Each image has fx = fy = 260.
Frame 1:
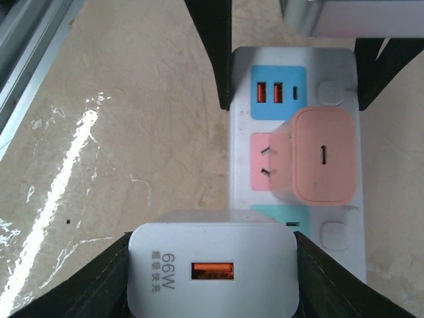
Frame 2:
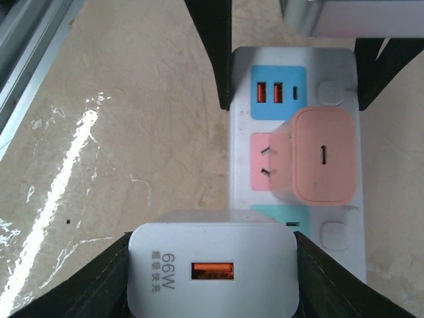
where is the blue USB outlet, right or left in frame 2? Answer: right
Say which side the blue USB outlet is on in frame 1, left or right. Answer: right
